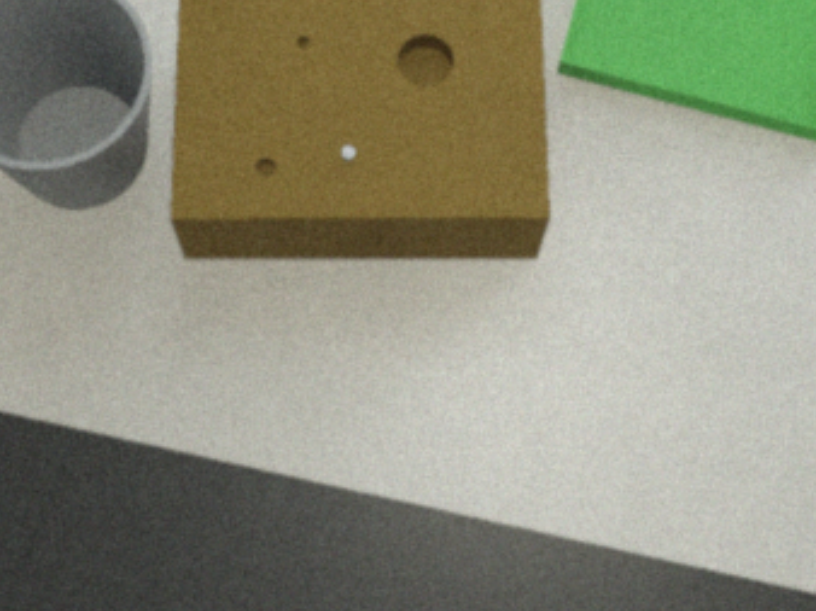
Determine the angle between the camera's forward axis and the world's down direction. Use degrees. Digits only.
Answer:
15
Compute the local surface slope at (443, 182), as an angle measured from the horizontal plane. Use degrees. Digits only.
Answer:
0
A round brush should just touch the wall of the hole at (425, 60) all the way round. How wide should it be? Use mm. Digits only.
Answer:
24
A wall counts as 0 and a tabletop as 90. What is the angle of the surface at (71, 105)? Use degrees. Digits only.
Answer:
90
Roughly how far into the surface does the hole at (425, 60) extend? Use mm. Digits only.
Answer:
14
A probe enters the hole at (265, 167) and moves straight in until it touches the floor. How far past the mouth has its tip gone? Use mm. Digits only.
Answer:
6
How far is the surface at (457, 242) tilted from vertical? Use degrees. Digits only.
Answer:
0
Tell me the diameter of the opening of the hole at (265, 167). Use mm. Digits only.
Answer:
8
